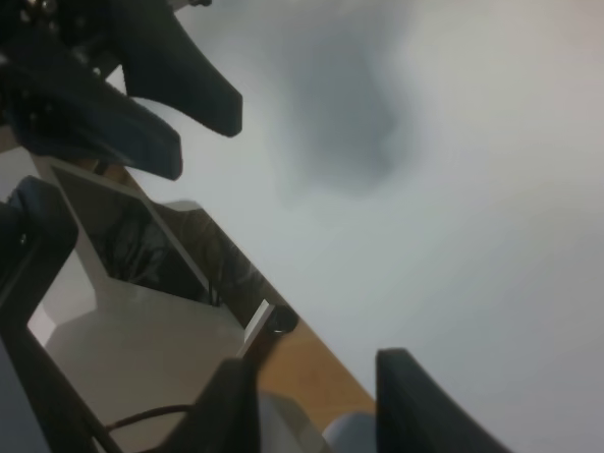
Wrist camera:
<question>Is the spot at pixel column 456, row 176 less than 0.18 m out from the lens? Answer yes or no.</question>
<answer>No.</answer>
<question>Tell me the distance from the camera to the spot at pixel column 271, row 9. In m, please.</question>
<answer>0.418</answer>
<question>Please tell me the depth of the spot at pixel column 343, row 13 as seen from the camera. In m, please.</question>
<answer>0.362</answer>
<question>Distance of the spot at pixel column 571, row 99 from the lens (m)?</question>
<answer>0.244</answer>
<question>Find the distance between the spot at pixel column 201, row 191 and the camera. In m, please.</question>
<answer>0.407</answer>
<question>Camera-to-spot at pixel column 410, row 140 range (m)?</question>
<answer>0.294</answer>
